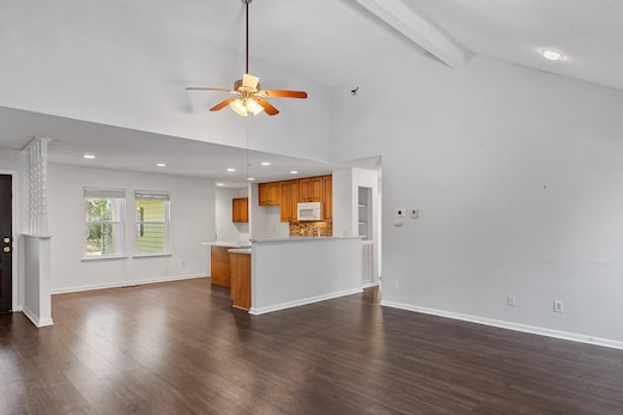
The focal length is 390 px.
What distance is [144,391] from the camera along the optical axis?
293cm

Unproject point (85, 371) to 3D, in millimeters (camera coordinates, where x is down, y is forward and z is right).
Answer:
(1416, 3334, -1950)

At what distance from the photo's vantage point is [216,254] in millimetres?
7699

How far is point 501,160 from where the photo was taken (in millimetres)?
4736

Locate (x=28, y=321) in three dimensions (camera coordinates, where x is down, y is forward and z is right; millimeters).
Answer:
(1501, 5095, -3741)

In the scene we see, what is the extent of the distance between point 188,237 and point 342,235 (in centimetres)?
364

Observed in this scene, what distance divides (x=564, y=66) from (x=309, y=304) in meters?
4.35

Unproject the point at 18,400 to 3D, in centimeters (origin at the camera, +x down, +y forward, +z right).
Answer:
(140, 280, -213)

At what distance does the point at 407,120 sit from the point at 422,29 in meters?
1.72

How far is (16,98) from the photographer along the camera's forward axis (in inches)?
138

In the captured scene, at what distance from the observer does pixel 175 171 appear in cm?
778

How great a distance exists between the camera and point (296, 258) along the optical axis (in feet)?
19.4

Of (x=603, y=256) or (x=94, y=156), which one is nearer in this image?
(x=603, y=256)

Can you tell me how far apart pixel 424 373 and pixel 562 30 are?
286cm

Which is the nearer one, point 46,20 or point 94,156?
point 46,20

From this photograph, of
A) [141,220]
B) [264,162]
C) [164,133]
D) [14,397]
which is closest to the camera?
[14,397]

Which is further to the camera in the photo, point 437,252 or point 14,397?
point 437,252

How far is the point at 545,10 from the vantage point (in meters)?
2.58

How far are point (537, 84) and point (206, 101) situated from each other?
12.9 feet

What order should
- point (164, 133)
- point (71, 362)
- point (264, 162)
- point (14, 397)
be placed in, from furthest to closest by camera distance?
point (264, 162)
point (164, 133)
point (71, 362)
point (14, 397)

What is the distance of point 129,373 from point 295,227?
18.7 ft

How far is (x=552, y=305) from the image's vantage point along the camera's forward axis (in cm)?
434

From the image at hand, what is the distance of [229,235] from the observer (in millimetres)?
11076
